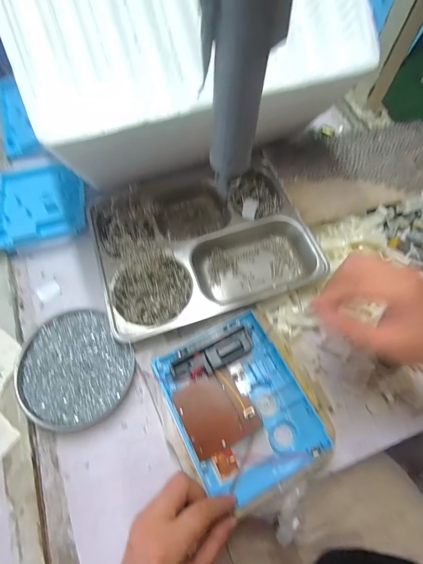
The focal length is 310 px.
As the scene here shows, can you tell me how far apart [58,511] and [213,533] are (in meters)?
0.170

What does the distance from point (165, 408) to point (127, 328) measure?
3.93 inches

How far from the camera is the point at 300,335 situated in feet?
1.303

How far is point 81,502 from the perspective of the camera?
33.3 cm

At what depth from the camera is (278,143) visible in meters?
0.502

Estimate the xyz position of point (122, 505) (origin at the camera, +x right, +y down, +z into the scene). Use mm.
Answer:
(-96, 239, 332)

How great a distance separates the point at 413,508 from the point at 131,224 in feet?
1.696

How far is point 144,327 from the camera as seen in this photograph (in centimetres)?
36.6

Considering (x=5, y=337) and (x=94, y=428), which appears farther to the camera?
(x=5, y=337)

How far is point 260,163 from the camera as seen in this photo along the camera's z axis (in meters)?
0.479

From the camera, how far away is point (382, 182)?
46.2cm

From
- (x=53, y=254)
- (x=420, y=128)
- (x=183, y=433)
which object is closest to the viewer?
(x=183, y=433)

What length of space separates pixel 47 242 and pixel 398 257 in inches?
19.43

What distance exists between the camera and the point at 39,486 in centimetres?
33.4

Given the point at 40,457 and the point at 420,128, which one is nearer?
the point at 40,457

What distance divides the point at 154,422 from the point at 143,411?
0.058ft

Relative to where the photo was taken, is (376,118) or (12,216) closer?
(12,216)

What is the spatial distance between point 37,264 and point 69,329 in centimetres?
12.5

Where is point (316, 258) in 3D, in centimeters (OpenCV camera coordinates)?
(13.8, -3.1, 41.0)

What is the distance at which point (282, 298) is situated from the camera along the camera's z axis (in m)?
0.409

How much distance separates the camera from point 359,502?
37.1 cm

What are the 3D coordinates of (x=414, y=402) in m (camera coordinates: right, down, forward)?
(0.235, 0.139, 0.359)

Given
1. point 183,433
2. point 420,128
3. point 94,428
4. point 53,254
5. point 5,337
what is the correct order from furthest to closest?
point 420,128, point 53,254, point 5,337, point 94,428, point 183,433
